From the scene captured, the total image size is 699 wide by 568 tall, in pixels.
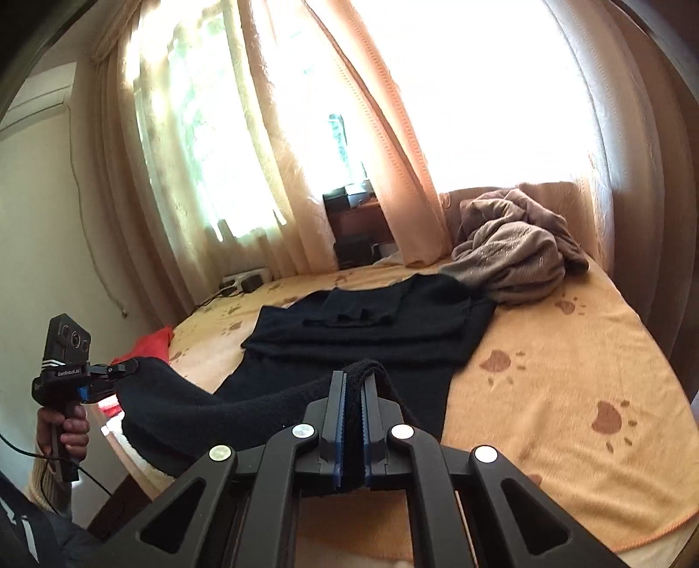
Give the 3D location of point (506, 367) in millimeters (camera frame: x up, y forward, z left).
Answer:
(-74, 277, -182)

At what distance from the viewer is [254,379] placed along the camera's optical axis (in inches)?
15.19

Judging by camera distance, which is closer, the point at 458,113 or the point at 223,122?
the point at 458,113

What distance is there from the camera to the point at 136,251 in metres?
0.918

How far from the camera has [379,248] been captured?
0.696 meters

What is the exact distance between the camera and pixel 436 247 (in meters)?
0.598

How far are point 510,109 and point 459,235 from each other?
353mm

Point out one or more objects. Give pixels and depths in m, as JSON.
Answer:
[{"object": "yellow paw-print blanket", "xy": [568, 350], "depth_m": 0.254}, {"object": "red cloth", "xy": [149, 343], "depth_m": 0.523}, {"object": "dark navy knit garment", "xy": [371, 328], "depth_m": 0.403}, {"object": "crumpled beige garment", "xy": [516, 258], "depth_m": 0.351}]

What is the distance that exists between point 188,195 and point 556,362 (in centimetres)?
114.0

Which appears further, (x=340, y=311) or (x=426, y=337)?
(x=340, y=311)

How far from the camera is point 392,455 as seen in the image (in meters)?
0.072

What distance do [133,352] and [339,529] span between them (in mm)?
649

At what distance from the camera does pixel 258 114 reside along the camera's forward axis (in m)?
0.534

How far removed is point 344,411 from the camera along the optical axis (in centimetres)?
9.6

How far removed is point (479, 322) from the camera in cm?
33.4

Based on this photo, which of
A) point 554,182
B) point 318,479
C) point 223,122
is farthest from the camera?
point 223,122

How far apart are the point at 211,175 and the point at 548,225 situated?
0.937 metres

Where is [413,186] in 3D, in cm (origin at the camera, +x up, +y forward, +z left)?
(25.8, 53.2, -13.0)
